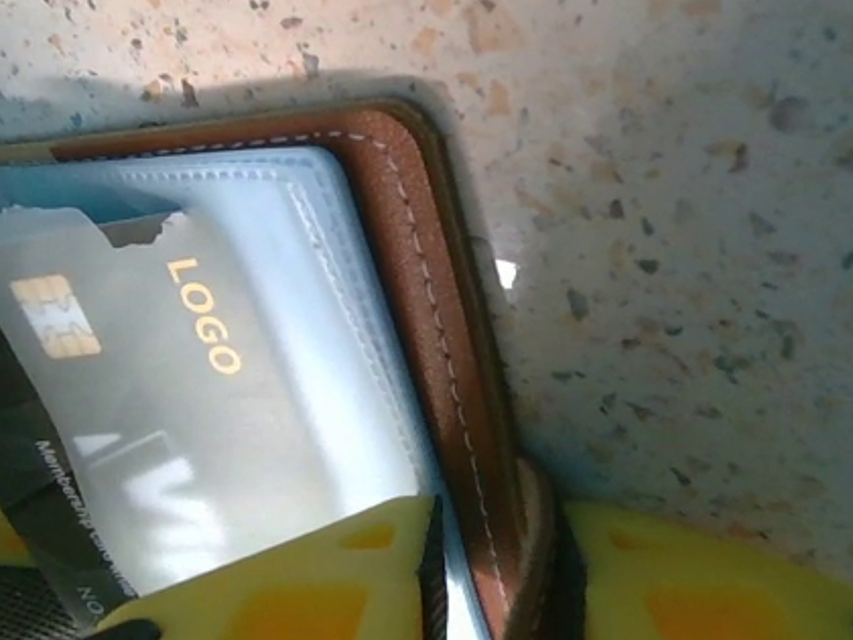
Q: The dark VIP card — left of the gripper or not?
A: Yes.
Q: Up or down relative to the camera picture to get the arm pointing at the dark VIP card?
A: Up.
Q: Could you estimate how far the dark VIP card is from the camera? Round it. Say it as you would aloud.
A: Ten centimetres.
